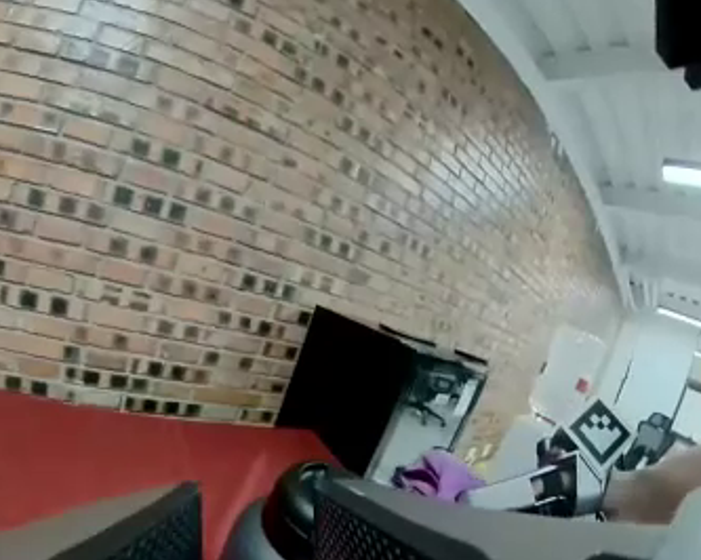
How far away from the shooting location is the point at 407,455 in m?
0.76

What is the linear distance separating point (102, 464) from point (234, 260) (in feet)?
1.95

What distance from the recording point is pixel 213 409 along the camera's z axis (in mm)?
844

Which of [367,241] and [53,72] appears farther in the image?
[367,241]

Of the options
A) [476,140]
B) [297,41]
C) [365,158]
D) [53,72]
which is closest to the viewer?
[53,72]

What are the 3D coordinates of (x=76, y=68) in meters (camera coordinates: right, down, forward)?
(-0.577, -0.524, 0.485)

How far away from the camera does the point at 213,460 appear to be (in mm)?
479

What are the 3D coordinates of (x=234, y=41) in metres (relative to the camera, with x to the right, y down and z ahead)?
(-0.261, -0.647, 0.709)

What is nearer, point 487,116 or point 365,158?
point 365,158

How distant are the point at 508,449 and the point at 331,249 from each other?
125.3cm

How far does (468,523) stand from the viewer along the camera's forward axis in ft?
0.23

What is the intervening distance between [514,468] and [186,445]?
1475 mm

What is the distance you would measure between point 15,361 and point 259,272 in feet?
2.32

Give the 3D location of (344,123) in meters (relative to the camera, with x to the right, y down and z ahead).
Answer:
(-0.002, -0.483, 0.956)

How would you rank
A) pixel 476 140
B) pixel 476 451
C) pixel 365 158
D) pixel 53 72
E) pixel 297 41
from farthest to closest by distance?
1. pixel 476 451
2. pixel 476 140
3. pixel 365 158
4. pixel 297 41
5. pixel 53 72

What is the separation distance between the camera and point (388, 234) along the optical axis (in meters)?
1.15

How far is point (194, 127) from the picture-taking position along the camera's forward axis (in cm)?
68.9

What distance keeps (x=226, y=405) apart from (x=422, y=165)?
3.565 ft

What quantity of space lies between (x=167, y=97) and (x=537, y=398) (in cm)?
184.3

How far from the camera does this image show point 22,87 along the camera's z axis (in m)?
0.41

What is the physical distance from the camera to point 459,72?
1270 millimetres

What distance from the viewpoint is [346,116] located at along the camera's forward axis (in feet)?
3.15
